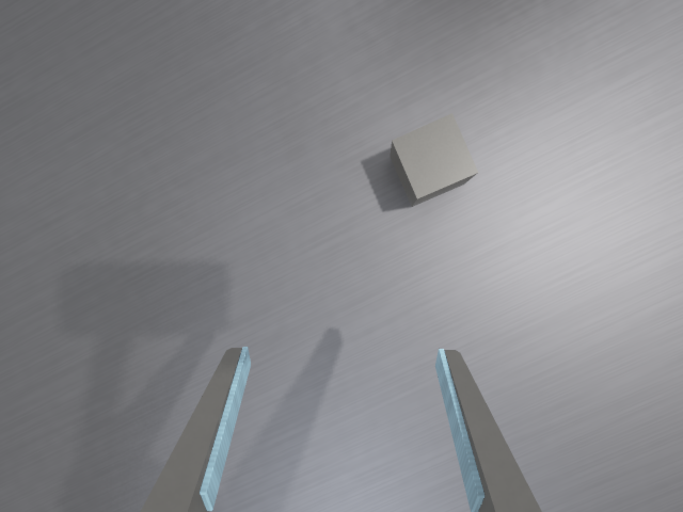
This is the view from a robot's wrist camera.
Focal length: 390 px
What's the camera depth reading for point (41, 497)? (Unit: metres) Leave out the unit. Answer: 0.198
Quick sanity check: point (83, 216) more than 0.4 meters out from the camera? True or false? Answer: false
Let me know the depth of point (41, 351). (Unit: metres) Leave out the unit. Answer: 0.198
Now find how far point (569, 281) is from point (41, 497). (Unit: metres) Leave out the unit. Answer: 0.281
Camera distance of point (569, 281)? (Unit: metres) Leave out the unit. Answer: 0.174
